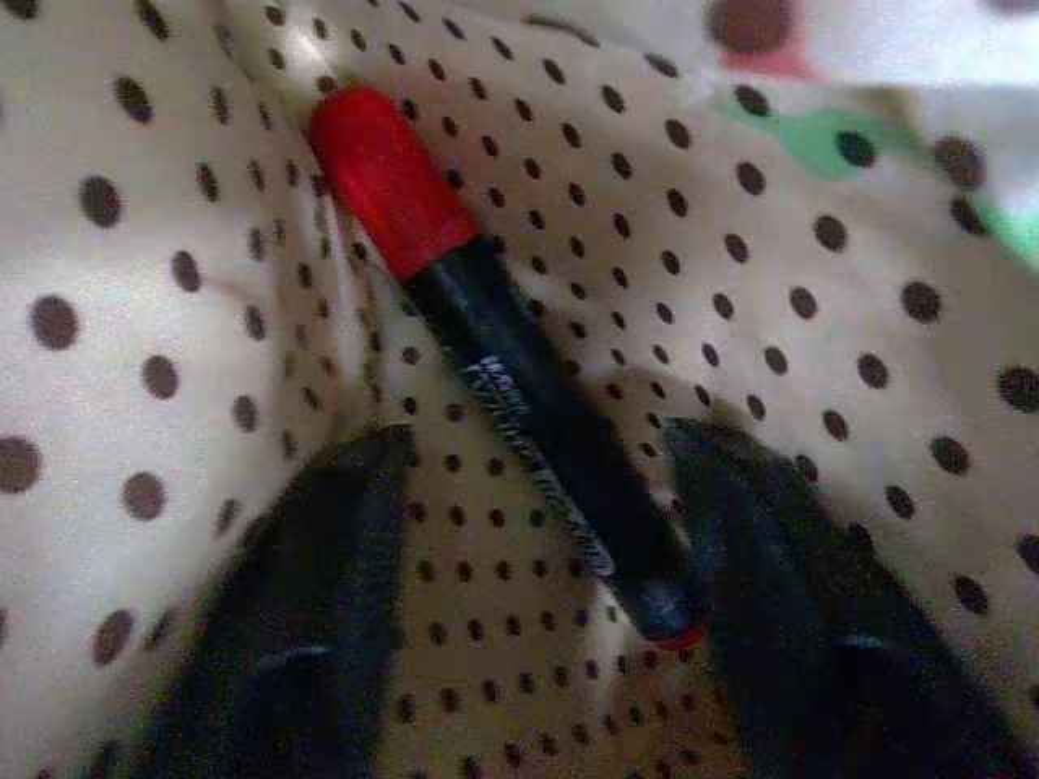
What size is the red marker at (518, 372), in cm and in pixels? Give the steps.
True size ≈ 11.2 cm
Edges: (330, 96), (699, 636)
Size in the image = sqrt((699 - 330)^2 + (636 - 96)^2) = 654 px
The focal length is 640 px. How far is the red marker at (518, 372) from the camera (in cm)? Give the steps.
Distance = focal length * true size / size in the image = 640 * 11.2 / 654 = 11.0 cm
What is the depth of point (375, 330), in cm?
11.9
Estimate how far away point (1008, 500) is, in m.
0.068
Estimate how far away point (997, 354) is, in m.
0.066
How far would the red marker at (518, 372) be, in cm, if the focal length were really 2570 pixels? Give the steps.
Distance = focal length * true size / size in the image = 2570 * 11.2 / 654 = 44.0 cm
